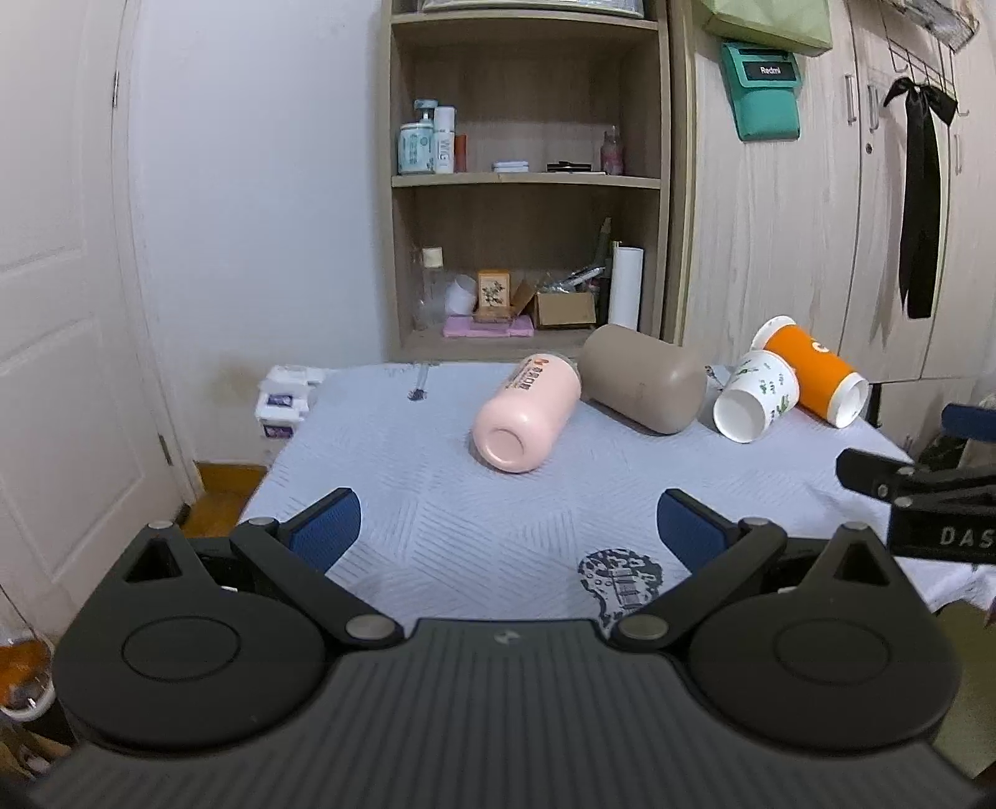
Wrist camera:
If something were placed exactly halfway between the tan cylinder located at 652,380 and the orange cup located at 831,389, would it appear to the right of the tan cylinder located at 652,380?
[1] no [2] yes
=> 2
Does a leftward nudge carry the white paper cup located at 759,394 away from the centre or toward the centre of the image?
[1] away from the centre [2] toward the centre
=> 2
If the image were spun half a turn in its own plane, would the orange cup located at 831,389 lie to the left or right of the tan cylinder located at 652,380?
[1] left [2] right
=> 1
